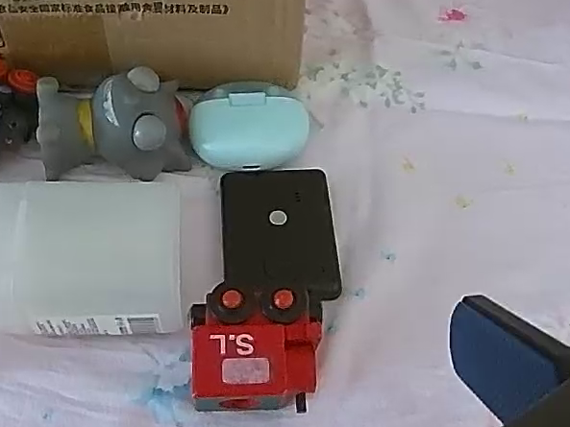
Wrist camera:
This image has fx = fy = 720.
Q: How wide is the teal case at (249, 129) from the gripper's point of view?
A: 6.1 cm
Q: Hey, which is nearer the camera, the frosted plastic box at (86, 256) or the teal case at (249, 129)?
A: the frosted plastic box
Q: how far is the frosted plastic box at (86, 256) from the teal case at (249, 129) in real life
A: 10.7 cm
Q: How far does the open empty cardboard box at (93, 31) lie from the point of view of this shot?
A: 35.2 cm
